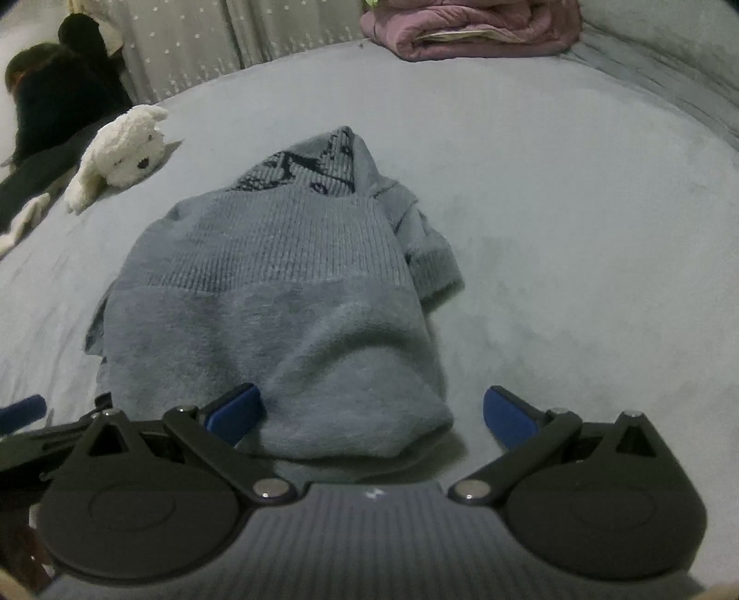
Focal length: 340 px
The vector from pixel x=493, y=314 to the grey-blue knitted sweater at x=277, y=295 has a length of 105 mm.
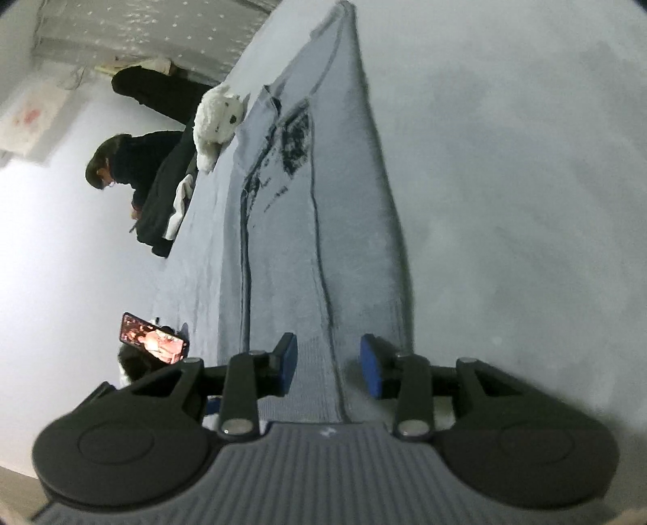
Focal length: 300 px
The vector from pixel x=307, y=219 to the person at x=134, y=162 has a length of 1225 mm.
